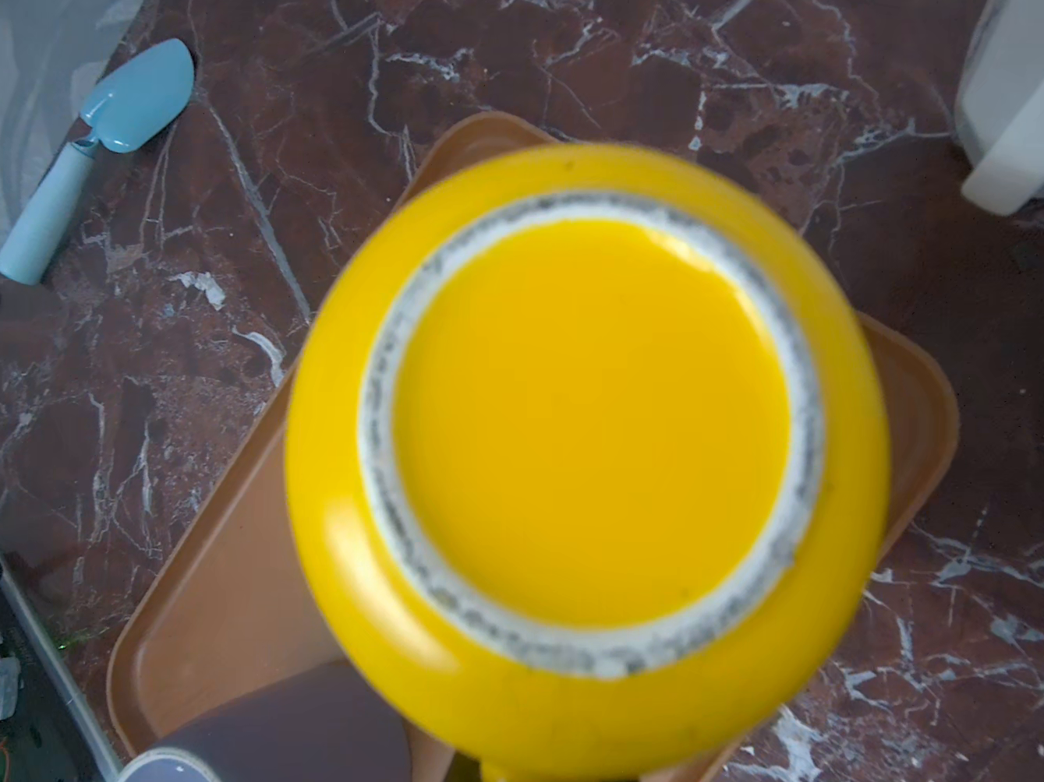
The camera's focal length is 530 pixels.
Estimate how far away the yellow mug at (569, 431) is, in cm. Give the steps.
Actual span: about 7.1 cm
Edges: (431, 188), (742, 733)
Span in the image = sqrt((742 - 431)^2 + (733 - 188)^2) = 627 px
Depth = focal length * actual span / span in the image = 530 * 7.1 / 627 = 6.0 cm
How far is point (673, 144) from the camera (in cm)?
25.0
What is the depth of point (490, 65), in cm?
29.1
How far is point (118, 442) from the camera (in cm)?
34.8
